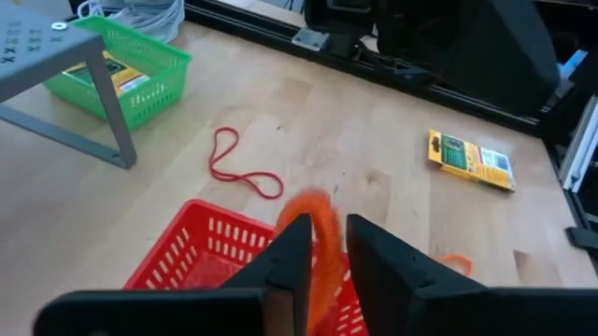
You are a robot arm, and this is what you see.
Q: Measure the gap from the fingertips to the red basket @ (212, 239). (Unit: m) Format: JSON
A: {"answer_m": 0.160}
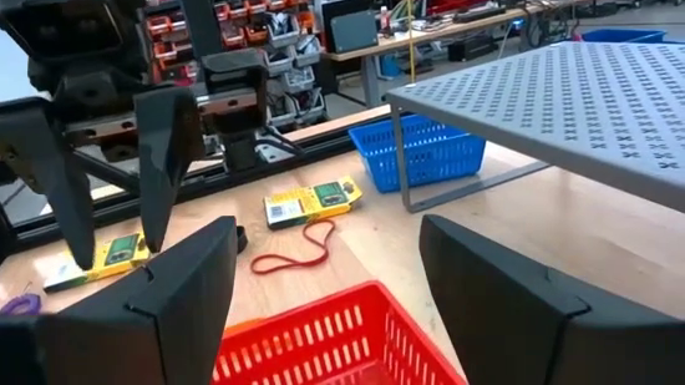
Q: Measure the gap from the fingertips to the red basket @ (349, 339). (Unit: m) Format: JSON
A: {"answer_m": 0.191}
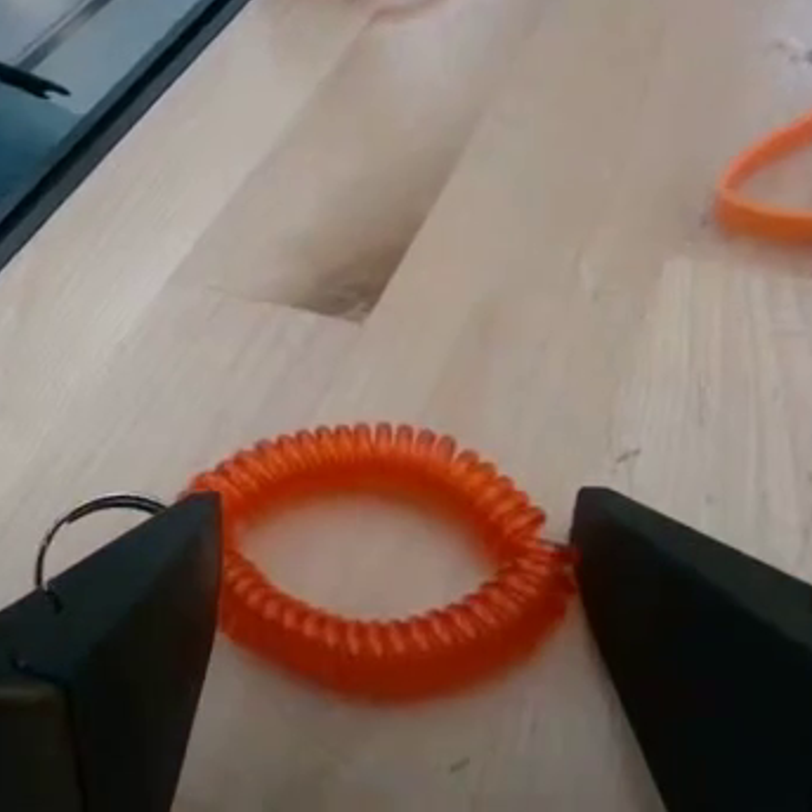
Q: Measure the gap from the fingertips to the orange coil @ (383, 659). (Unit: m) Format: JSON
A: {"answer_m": 0.022}
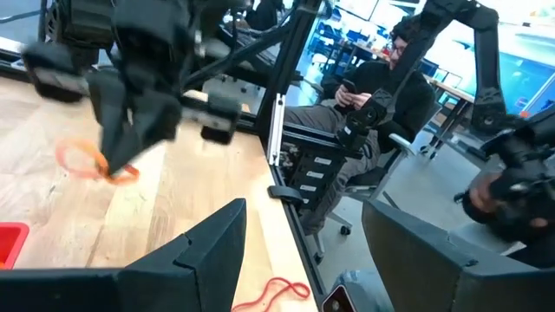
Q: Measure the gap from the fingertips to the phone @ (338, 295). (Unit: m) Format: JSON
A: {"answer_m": 0.214}
